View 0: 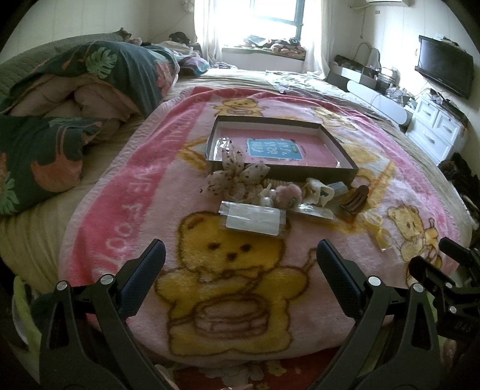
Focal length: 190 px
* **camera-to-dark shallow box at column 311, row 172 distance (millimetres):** 318
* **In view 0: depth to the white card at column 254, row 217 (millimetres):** 245
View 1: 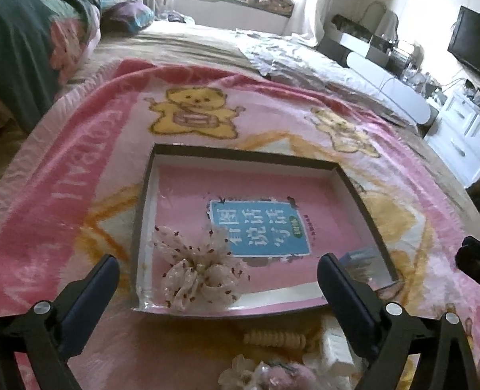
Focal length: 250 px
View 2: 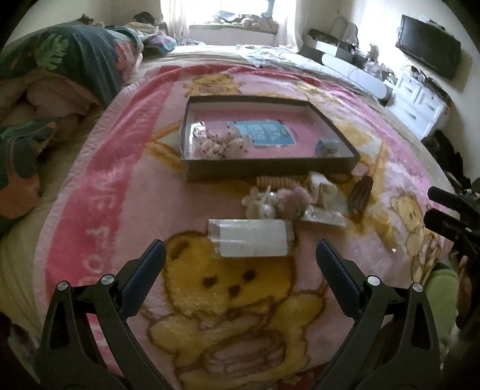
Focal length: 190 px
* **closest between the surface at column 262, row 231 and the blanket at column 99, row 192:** surface at column 262, row 231
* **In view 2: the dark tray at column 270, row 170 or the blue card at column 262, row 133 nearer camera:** dark tray
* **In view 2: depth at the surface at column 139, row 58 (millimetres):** 584
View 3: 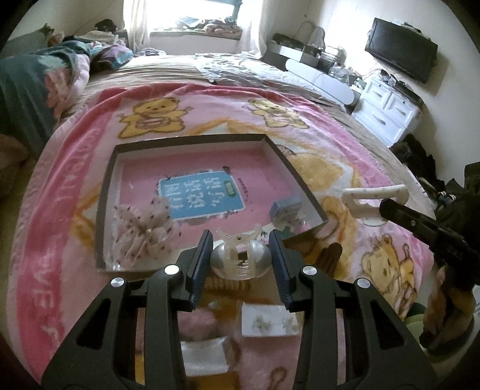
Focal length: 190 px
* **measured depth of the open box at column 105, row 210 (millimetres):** 197
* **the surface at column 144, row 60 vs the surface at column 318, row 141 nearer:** surface at column 318, row 141
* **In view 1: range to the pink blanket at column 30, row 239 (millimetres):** 204
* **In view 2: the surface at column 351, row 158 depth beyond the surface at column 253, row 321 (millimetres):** 130
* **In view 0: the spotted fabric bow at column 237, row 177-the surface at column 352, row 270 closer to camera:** surface at column 352, row 270
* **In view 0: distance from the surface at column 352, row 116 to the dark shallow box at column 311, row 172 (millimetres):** 660
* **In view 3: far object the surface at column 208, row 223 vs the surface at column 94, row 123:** surface at column 94, row 123
